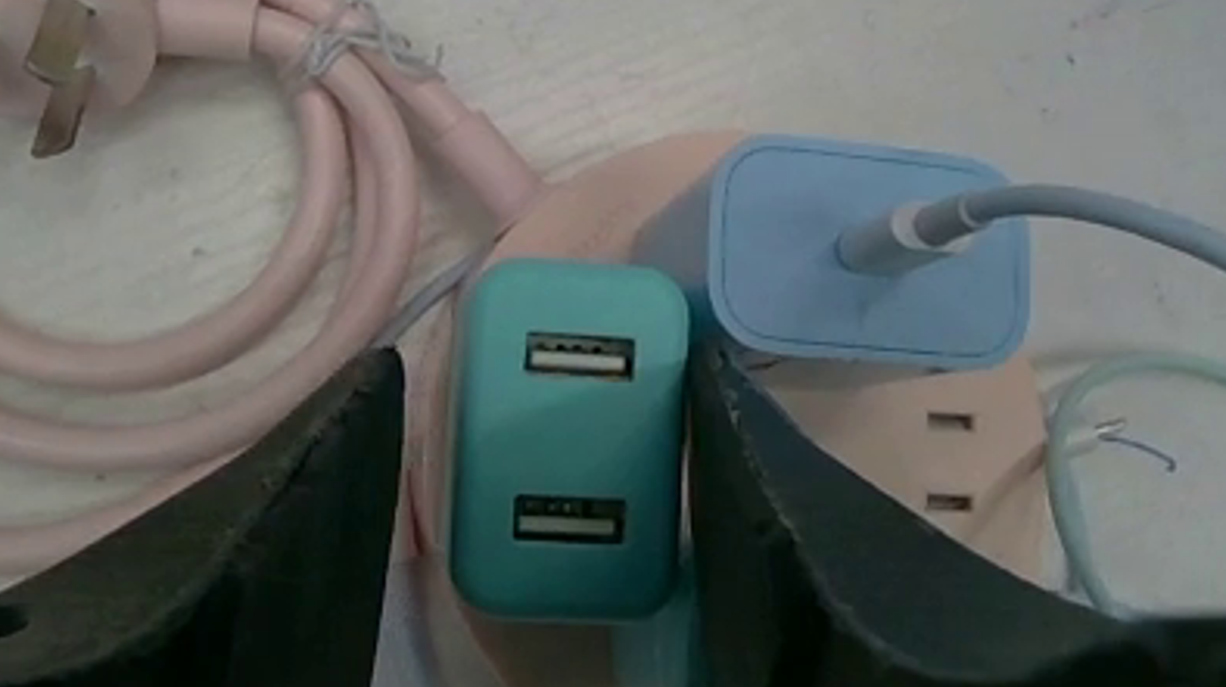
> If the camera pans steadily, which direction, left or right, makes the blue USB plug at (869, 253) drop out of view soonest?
left
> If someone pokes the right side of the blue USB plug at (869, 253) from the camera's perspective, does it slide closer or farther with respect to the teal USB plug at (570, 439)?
closer
